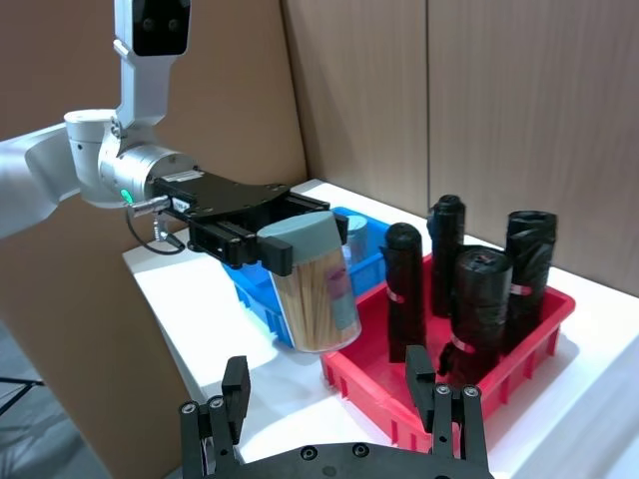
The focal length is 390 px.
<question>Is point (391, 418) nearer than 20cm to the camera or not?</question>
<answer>no</answer>
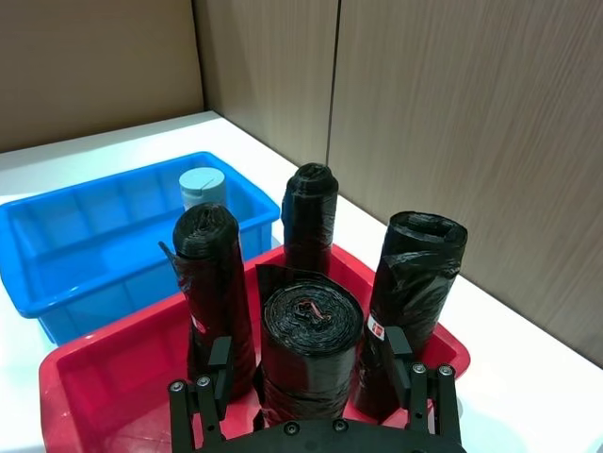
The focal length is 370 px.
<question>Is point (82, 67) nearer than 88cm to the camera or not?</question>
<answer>yes</answer>
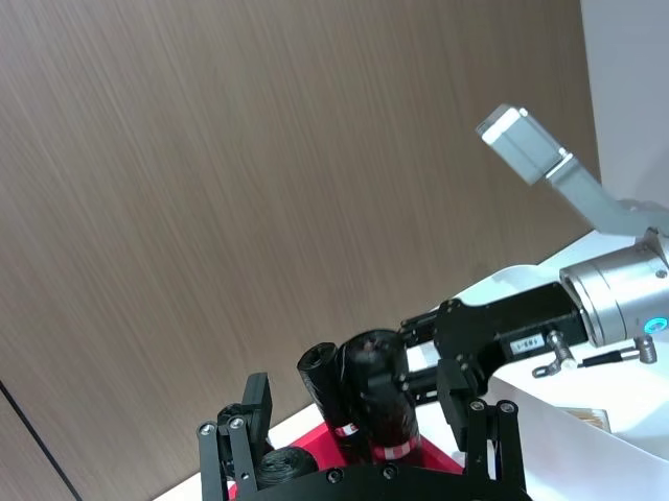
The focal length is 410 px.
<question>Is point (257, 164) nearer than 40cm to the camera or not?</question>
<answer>no</answer>
